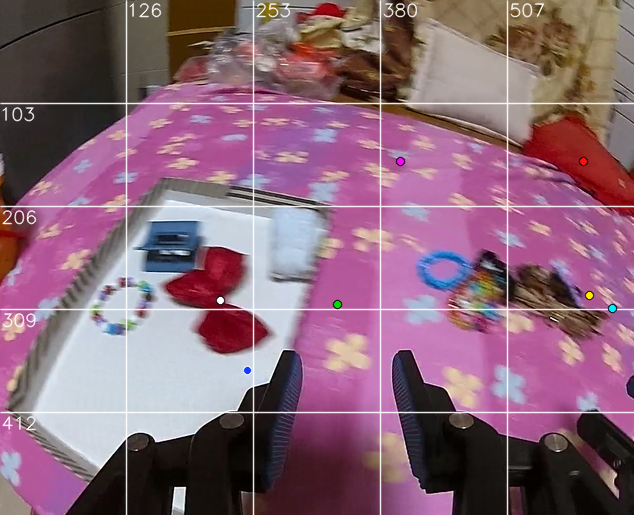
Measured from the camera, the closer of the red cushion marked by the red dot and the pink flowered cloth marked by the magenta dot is the pink flowered cloth.
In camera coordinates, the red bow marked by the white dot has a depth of 27.6 centimeters.
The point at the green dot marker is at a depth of 30.6 centimeters.
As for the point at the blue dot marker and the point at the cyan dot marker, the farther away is the point at the cyan dot marker.
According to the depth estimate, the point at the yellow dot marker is 34.0 centimeters from the camera.
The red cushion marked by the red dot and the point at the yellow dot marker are 53.1 centimeters apart.
